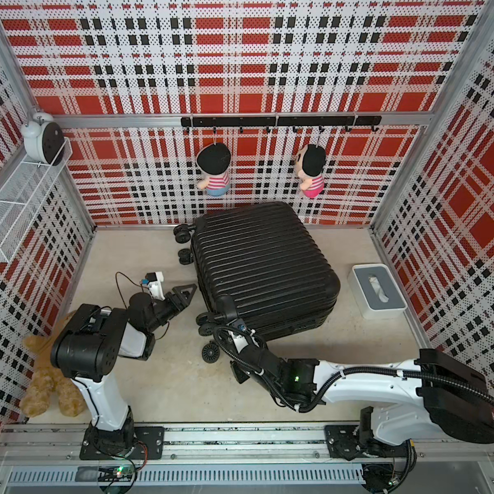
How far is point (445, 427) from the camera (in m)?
0.443
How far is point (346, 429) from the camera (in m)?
0.768
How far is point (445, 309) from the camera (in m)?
0.908
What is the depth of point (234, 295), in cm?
77.8
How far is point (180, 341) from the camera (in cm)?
93.5
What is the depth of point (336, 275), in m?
0.837
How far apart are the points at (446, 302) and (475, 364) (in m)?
0.180
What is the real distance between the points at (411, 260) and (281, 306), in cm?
61.7
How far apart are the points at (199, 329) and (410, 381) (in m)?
0.458
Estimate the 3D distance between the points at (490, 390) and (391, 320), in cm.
27.9
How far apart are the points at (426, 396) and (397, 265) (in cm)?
83.0
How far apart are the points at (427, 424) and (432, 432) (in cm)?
4.2
